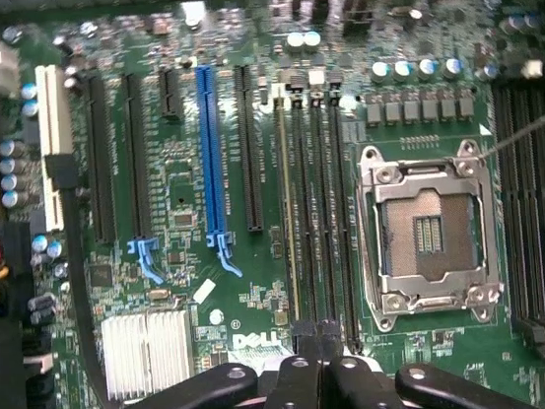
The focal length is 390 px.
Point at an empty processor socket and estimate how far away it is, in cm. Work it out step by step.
Position in the image: (430, 233)
Opposite edges: (421, 160), (435, 310)
Span in pixels = sqrt((435 - 421)^2 + (310 - 160)^2) = 151 px
Physical span ≈ 8.3 cm
Depth = focal length * physical span / span in pixels = 390 * 8.3 / 151 = 21.4 cm
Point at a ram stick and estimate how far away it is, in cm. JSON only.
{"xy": [288, 211], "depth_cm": 21.3}
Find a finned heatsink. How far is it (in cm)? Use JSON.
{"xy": [146, 353], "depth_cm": 20.4}
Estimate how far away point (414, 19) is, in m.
0.21
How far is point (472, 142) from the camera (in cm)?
21.7
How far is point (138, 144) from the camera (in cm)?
21.3
